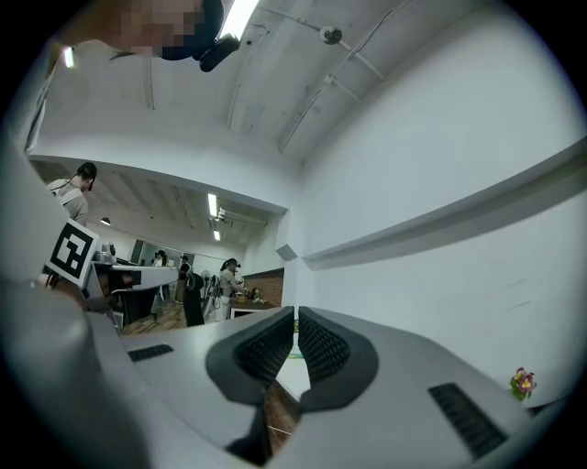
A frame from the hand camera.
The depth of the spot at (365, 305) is 91.2 centimeters.
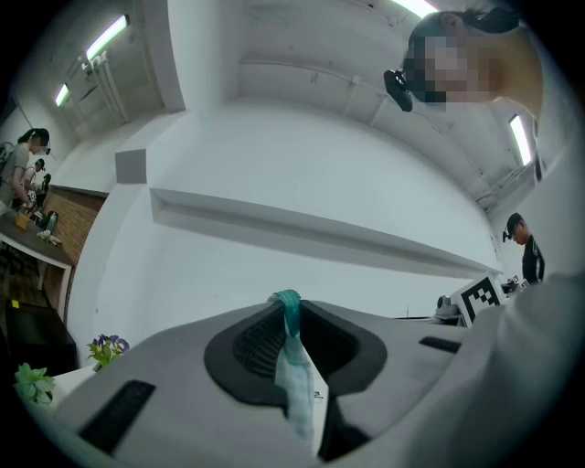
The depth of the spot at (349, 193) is 74.9 centimeters.
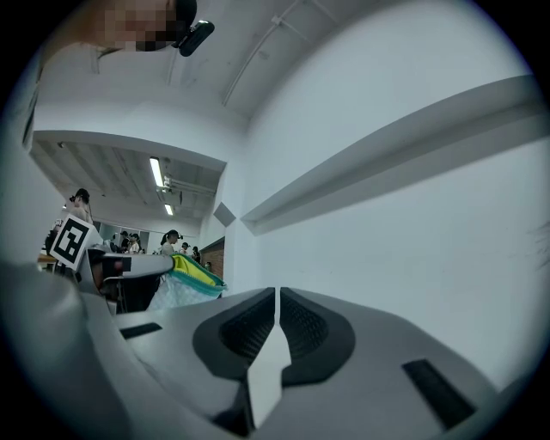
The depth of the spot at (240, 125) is 156.2 centimeters.
